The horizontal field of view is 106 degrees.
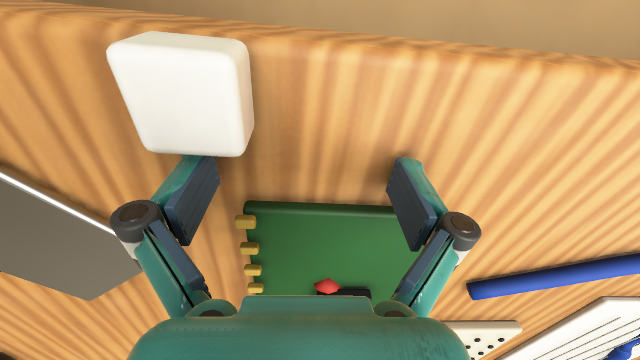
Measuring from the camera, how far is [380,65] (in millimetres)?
107

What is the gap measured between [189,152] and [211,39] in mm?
43

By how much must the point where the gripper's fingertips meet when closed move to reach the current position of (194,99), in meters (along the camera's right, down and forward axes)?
(-0.035, -0.021, -0.053)

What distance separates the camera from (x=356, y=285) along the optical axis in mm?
207

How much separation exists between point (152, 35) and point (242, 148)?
0.048 metres

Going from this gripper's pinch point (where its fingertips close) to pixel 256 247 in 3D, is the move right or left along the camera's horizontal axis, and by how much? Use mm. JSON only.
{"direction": "left", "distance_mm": 33}

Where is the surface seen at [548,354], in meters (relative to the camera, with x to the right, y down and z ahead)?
(0.335, 0.256, 0.359)

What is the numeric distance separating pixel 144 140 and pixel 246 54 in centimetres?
5.1

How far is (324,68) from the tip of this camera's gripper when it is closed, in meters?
0.053

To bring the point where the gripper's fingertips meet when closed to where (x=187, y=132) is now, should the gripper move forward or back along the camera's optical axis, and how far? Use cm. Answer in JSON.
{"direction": "back", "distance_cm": 4.6}

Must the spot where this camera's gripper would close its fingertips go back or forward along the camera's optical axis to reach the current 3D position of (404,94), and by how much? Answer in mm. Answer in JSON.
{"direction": "back", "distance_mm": 21}

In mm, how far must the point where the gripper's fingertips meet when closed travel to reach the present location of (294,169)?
8

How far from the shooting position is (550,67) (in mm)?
112

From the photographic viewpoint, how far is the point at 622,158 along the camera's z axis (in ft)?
0.471

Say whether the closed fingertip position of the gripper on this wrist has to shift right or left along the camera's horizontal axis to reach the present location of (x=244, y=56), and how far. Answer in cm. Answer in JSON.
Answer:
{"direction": "left", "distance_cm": 2.1}

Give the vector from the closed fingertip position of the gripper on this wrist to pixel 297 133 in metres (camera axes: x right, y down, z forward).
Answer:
(-0.004, -0.018, -0.010)

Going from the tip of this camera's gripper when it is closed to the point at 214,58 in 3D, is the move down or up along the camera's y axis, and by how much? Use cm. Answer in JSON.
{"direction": "up", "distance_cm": 3.2}

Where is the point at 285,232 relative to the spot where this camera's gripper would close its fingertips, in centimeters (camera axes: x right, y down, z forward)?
(-1.5, 4.0, 2.4)

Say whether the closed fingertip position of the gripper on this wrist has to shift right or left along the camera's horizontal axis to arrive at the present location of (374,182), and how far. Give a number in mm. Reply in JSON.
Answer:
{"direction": "right", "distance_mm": 41}

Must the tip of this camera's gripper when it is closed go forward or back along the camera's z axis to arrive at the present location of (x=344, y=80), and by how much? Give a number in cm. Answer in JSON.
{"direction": "back", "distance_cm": 2.6}
